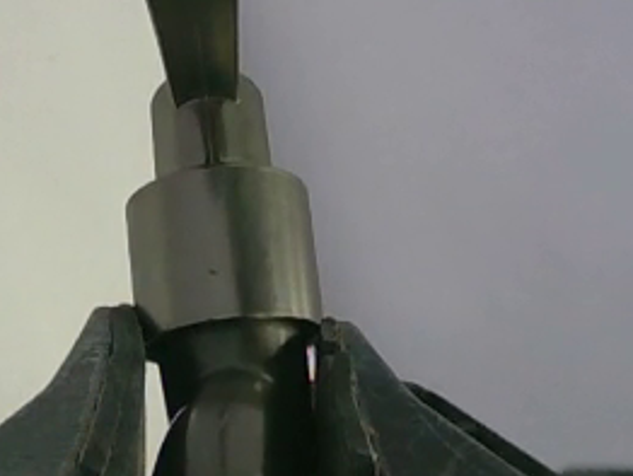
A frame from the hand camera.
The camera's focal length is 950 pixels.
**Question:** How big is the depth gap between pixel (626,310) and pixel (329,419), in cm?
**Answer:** 72.5

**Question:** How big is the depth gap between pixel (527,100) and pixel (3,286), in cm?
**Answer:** 27.8

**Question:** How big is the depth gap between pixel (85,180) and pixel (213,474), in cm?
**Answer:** 56.3

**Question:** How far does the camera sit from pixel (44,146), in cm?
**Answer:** 65.4

